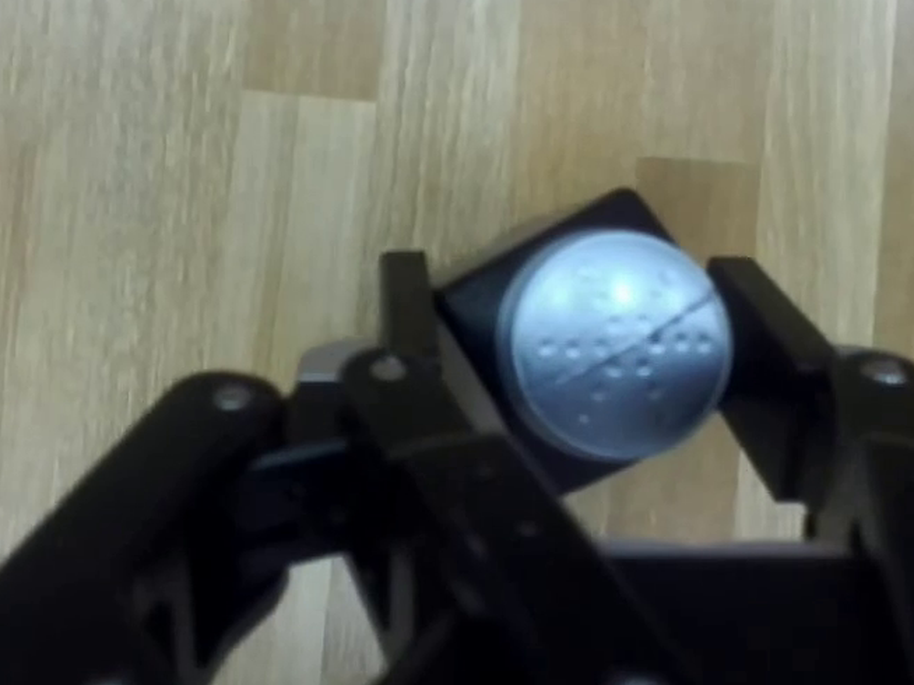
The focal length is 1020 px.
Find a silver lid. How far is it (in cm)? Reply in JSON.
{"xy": [617, 332], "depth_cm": 14.2}
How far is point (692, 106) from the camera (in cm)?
21.3
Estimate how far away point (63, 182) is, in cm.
19.6
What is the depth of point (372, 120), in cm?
20.4
